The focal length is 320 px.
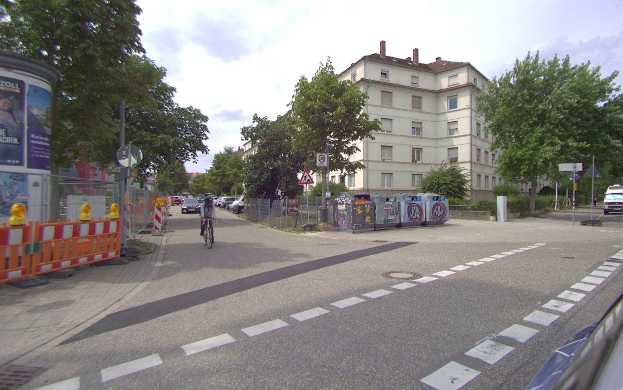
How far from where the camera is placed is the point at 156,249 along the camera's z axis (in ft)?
33.3

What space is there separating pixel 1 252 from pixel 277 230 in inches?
431

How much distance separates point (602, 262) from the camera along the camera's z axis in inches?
271

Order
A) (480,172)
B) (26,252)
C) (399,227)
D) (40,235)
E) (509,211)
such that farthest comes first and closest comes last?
1. (480,172)
2. (509,211)
3. (399,227)
4. (26,252)
5. (40,235)

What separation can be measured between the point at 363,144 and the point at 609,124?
19.7 meters

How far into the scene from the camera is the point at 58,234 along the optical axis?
6329mm

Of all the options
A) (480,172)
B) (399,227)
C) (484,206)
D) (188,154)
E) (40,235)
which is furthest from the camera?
(480,172)

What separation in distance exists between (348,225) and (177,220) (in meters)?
14.3

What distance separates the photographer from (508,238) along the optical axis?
11313mm

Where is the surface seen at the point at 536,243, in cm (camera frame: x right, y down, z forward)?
(717, 158, 1009)

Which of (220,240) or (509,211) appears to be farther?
(509,211)

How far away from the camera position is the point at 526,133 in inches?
892

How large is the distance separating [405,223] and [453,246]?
5757 millimetres

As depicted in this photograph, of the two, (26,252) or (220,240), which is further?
(220,240)

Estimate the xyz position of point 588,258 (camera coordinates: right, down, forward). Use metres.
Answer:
(6.34, 1.47, 7.27)

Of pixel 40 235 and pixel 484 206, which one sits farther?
pixel 484 206

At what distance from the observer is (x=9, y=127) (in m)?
6.25

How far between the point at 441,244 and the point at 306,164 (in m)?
9.93

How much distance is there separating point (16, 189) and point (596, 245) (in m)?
14.5

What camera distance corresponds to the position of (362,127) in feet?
53.5

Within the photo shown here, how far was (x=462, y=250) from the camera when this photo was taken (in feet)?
28.9

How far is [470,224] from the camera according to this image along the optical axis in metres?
16.0

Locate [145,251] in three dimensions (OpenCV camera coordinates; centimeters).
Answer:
(-466, 167, 928)
